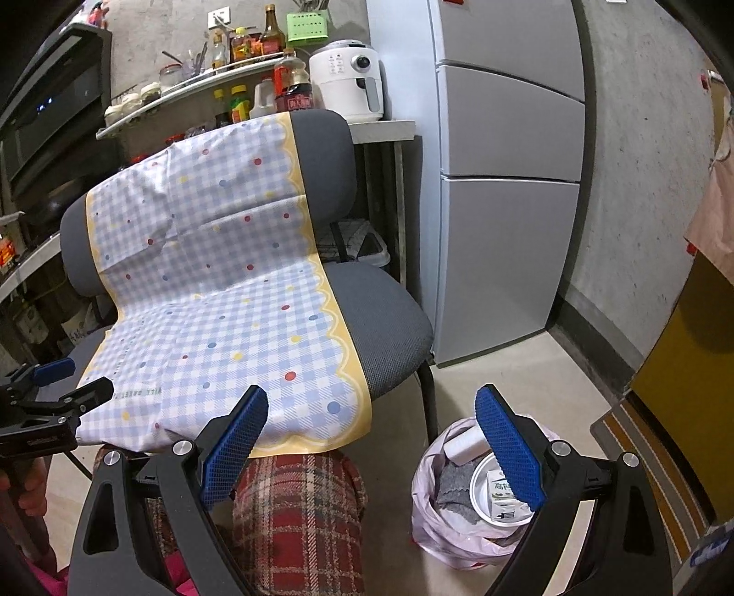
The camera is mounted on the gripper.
A straight line from the white air fryer located at (348, 82) to the small carton located at (499, 497) would be 1.030 meters long.
The camera sees the cloth located at (220, 312) at a depth of 0.480 meters.
The camera depth at the pink trash bag located at (431, 499) is 0.376 meters.
The camera is separated from the surface at (458, 120) by 0.469 meters.
Between the cloth located at (220, 312) and the white roll located at (464, 447), the distance is 0.495 meters.
Between the grey chair located at (385, 330) and the surface at (311, 538), the object deeper in the scene is the grey chair located at (385, 330).
